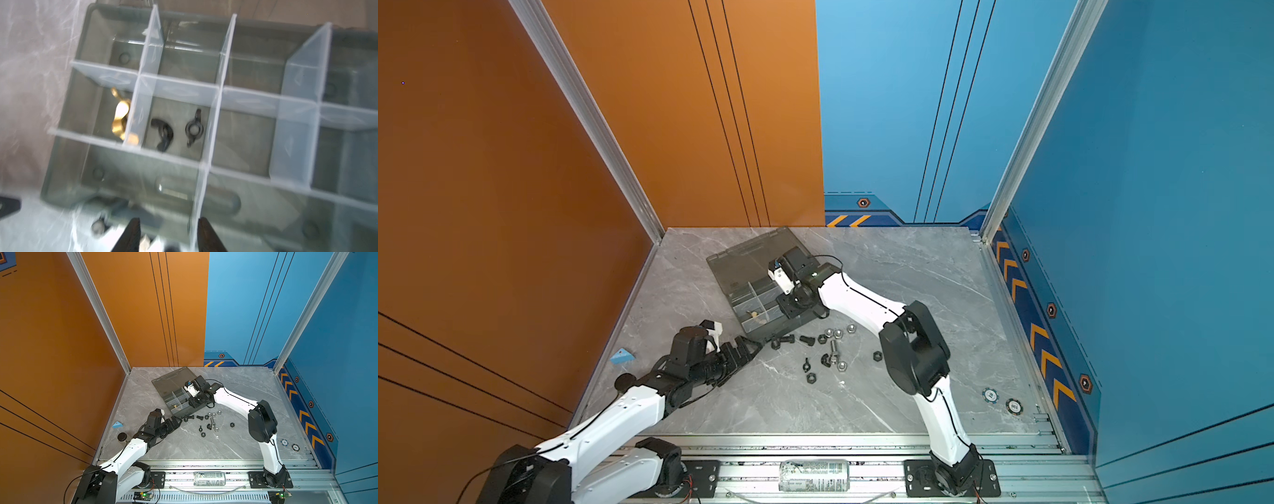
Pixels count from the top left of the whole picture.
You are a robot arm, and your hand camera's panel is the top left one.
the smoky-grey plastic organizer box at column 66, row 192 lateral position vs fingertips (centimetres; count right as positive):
-11.3
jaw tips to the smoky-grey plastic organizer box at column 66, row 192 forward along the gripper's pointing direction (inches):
2.8
